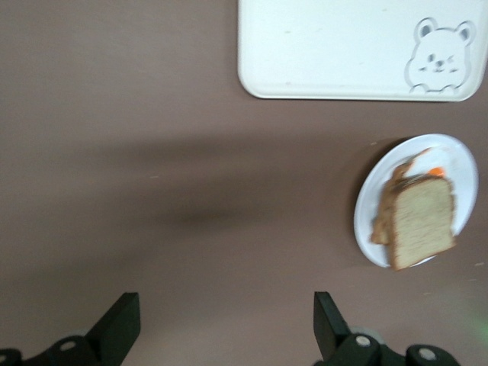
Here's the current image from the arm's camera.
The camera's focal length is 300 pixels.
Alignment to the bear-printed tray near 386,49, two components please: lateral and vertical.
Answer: I'd say 20.4cm right and 22.9cm up.
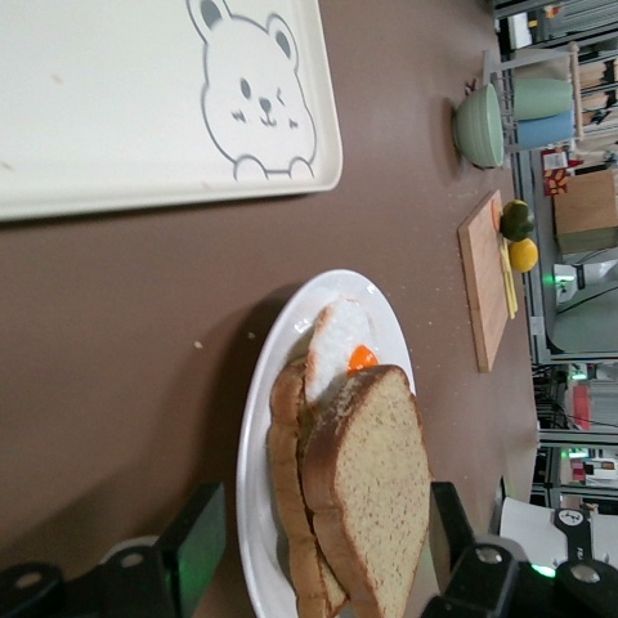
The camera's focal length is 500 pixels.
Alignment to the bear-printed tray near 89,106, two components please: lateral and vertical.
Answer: I'd say 9.2cm left and 13.9cm up.
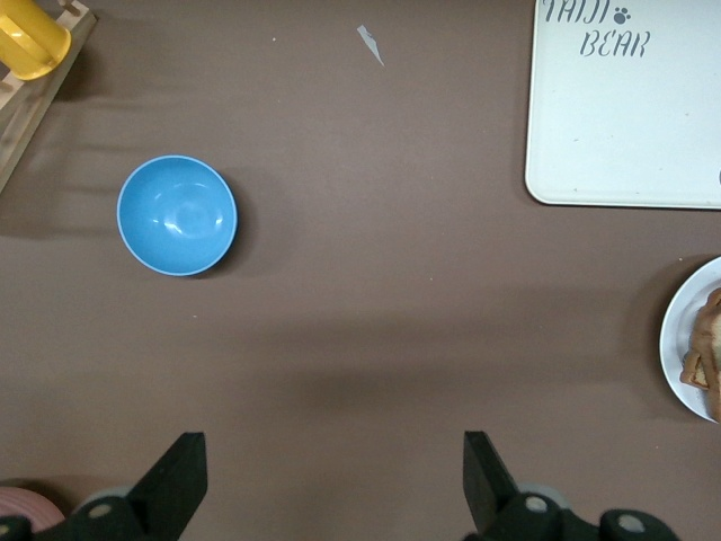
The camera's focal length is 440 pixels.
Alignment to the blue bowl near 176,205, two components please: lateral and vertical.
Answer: I'd say 21.8cm left and 11.5cm up.
